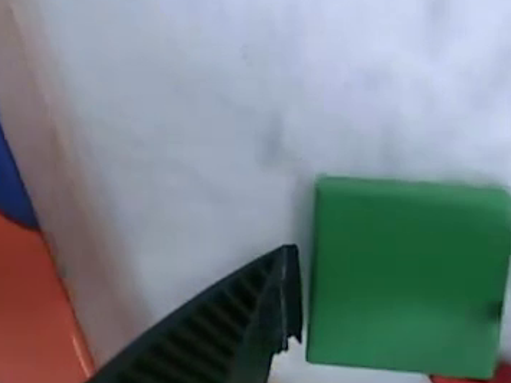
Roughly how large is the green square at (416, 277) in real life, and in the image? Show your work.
True span: about 3.6 cm
Edges: (309, 269), (507, 284)
Apparent span = sqrt((507 - 309)^2 + (284 - 269)^2) = 199 px
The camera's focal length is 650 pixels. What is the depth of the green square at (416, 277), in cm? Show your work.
Depth = focal length * true span / apparent span = 650 * 3.6 / 199 = 11.8 cm
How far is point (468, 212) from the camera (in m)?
0.113
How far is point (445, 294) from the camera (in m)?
0.118
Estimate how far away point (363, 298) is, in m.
0.119
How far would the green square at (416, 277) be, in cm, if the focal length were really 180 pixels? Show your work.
Depth = focal length * true span / apparent span = 180 * 3.6 / 199 = 3.3 cm
